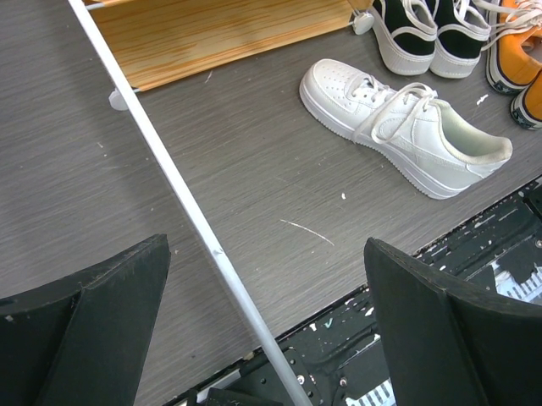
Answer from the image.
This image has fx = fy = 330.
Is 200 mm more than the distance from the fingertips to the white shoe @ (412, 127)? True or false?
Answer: false
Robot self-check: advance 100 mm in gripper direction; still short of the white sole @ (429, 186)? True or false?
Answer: true
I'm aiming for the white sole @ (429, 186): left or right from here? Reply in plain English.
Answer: Going by the photo, right.
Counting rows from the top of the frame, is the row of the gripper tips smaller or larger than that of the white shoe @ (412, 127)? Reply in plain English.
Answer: The row number is larger for the gripper tips.
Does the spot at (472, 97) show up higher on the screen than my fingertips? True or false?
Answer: True.
